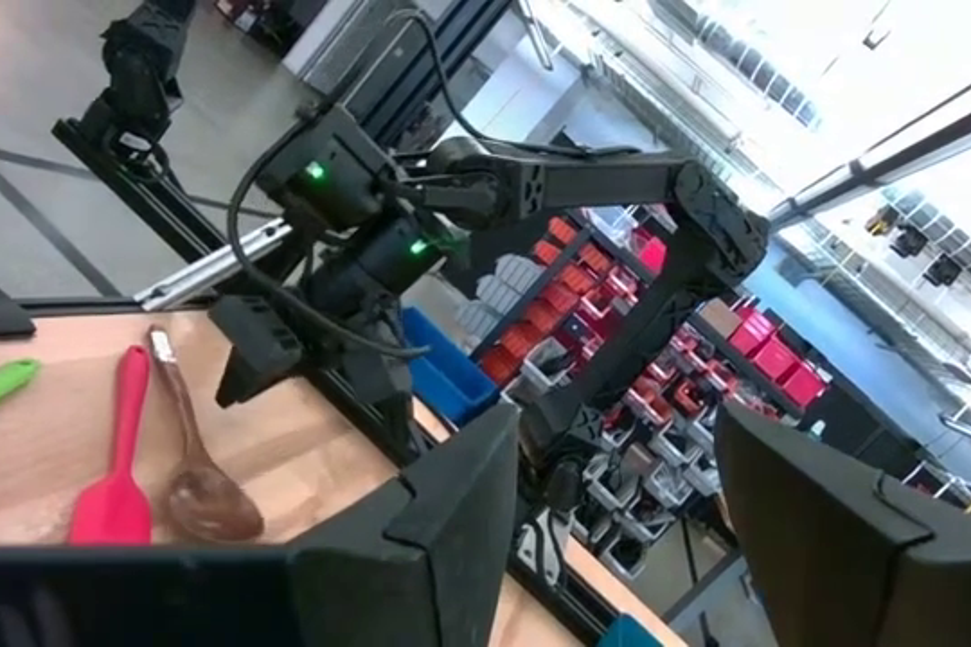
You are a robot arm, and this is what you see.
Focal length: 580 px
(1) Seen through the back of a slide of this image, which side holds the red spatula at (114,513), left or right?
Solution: right
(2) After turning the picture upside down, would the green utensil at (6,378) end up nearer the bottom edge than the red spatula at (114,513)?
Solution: yes
